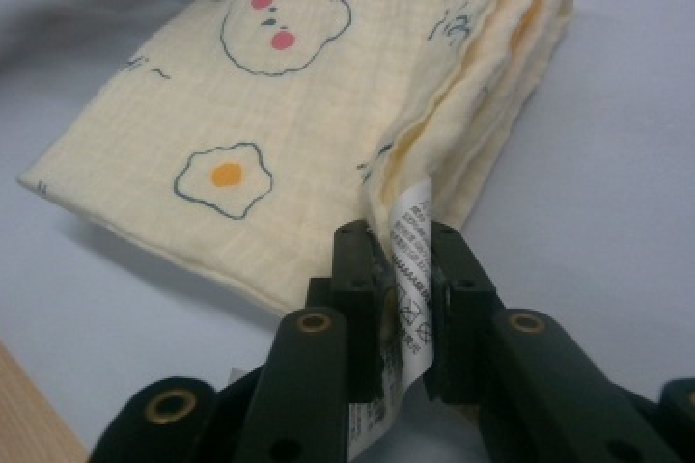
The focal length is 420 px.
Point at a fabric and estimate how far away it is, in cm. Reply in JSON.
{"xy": [290, 107], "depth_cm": 16.1}
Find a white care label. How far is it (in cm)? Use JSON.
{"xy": [410, 352], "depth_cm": 8.0}
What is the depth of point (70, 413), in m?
0.138
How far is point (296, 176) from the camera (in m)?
0.144
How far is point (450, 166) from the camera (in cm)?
11.0
